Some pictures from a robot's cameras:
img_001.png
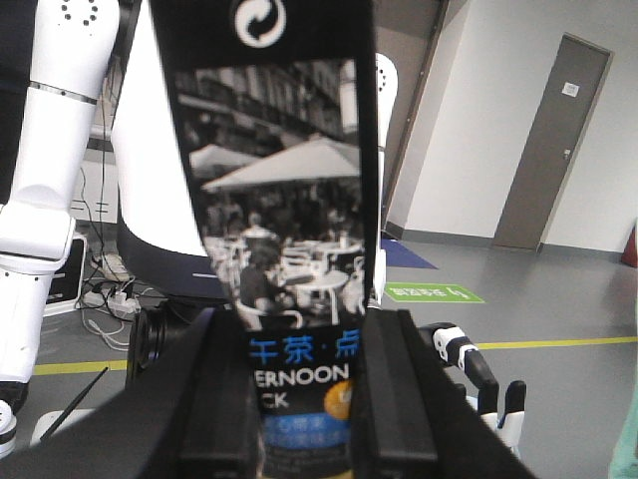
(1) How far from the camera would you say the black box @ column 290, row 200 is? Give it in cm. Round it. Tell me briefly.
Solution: 8 cm.
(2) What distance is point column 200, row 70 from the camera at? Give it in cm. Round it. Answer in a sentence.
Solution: I'd say 7 cm.
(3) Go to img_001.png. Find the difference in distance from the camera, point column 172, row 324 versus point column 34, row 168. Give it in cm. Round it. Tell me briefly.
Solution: 11 cm, approximately.
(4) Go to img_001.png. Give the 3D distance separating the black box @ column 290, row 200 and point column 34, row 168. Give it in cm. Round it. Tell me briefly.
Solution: ~65 cm
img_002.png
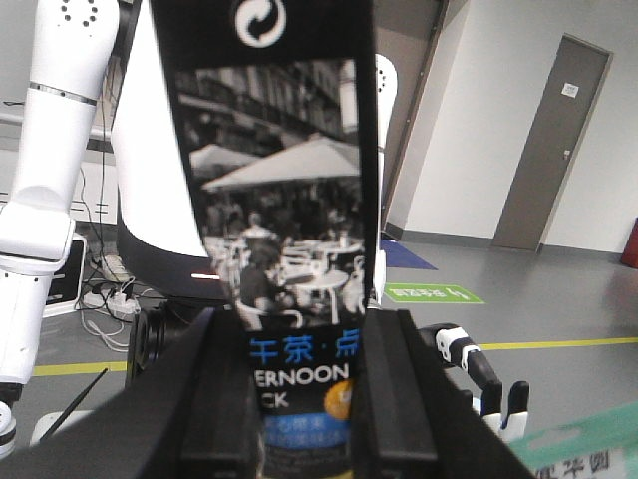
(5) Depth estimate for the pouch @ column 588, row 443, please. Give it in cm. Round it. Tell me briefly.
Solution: 22 cm.
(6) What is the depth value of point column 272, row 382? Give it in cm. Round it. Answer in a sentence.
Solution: It's 9 cm away.
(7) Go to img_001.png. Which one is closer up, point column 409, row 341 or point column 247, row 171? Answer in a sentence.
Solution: I'd say point column 247, row 171.
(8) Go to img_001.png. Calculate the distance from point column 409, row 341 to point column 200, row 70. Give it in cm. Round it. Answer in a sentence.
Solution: I get 6 cm.
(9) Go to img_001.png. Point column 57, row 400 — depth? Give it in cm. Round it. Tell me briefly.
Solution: Roughly 149 cm from the viewpoint.
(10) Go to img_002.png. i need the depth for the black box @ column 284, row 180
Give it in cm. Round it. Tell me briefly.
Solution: Around 8 cm.
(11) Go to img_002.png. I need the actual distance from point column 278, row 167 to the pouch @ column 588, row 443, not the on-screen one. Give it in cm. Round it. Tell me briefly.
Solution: Roughly 22 cm in a straight line.
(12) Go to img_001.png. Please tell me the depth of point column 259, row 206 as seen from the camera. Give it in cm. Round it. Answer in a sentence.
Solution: Point column 259, row 206 sits about 8 cm away.
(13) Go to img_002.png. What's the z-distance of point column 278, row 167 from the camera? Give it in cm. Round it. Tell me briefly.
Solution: 8 cm from the camera.
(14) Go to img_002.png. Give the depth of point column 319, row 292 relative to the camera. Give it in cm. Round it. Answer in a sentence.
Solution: It's 8 cm away.
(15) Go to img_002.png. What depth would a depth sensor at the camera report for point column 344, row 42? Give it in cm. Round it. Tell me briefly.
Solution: Estimated at 7 cm.
